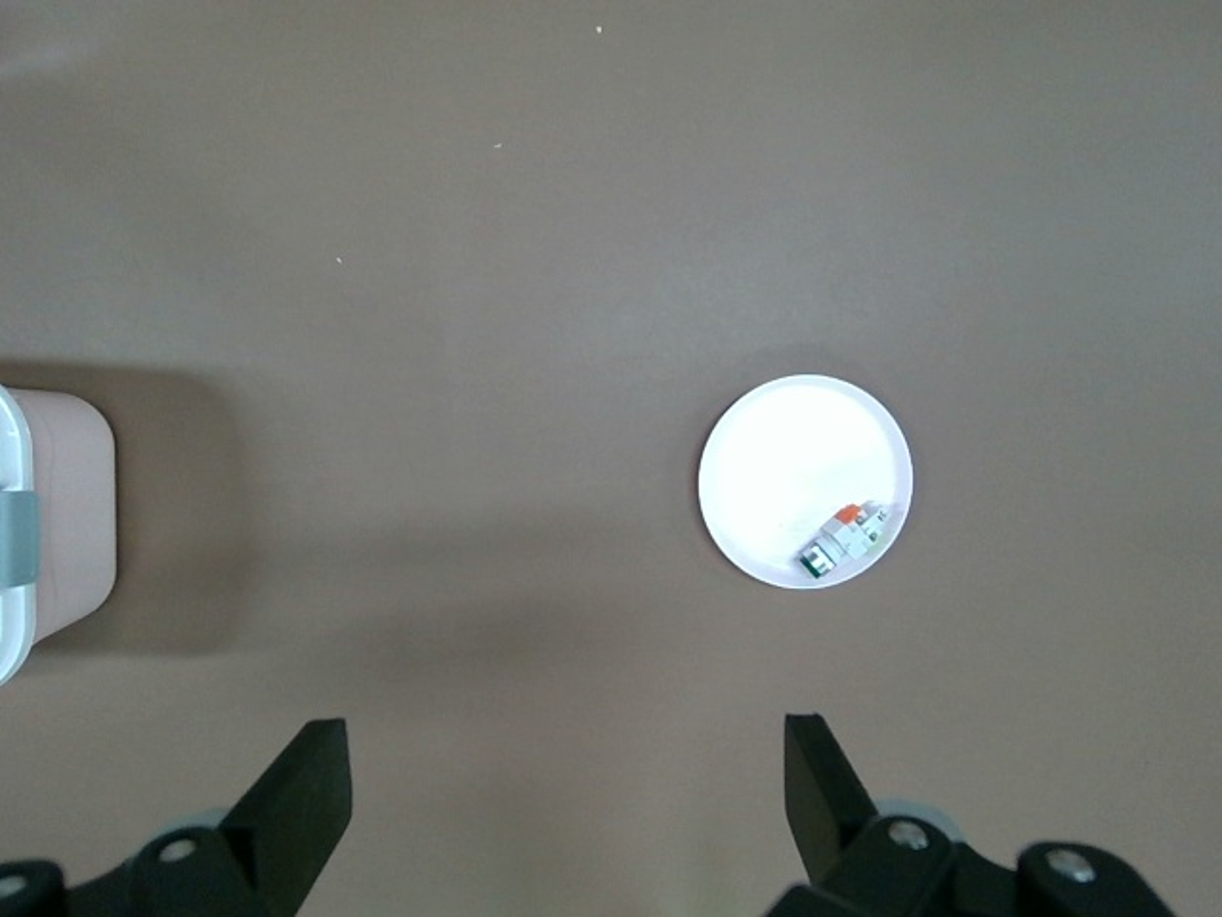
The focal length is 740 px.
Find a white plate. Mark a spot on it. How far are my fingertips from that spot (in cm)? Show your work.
Where the fingertips would meet: pixel (566, 730), depth ~ 16.4 cm
White plate: pixel (804, 447), depth ~ 64.2 cm
Forward = object depth - fingertip depth = 64.2 - 16.4 = 47.8 cm
Right of the fingertips ~ 17.5 cm
Down from the fingertips ~ -7.2 cm
Total distance = sqrt(forward**2 + right**2 + down**2) = sqrt(47.8**2 + 17.5**2 + (-7.2)**2) = 51.4 cm
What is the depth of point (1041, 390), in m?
0.65
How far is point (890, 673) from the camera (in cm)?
66.5
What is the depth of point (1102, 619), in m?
0.66
